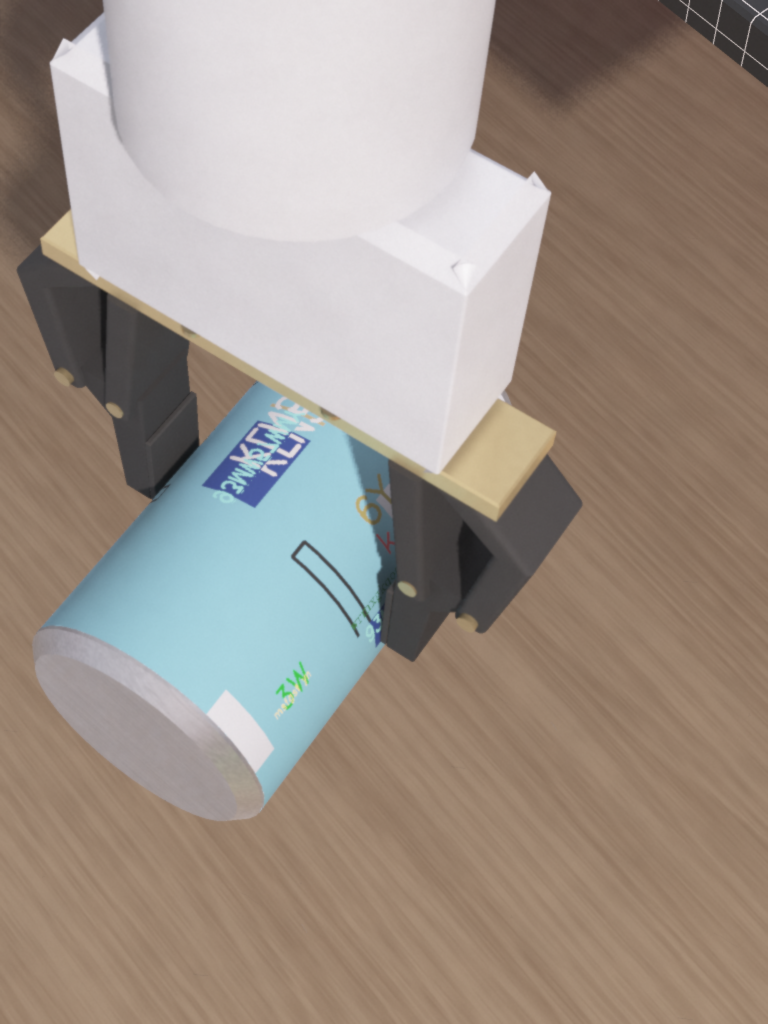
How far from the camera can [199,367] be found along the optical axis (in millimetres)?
1743

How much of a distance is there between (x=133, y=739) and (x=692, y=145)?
62.35 inches

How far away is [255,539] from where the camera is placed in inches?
15.41

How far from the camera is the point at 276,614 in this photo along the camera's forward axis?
1.269ft

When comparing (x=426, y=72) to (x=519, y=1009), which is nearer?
(x=426, y=72)

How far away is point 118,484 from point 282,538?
1.308 m

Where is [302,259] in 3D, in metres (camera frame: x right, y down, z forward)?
(-0.014, -0.044, 0.303)

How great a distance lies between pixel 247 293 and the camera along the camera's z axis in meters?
0.322

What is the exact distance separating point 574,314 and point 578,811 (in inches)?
20.72

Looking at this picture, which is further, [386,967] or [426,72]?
[386,967]

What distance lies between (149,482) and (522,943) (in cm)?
111.1

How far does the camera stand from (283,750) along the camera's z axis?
0.391 meters

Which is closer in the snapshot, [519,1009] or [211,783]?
[211,783]

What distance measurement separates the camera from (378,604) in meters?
0.406

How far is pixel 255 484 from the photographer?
0.399m

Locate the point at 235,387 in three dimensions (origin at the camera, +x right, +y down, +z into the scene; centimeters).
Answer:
(-14.8, -12.4, 173.1)

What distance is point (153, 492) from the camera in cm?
42.5
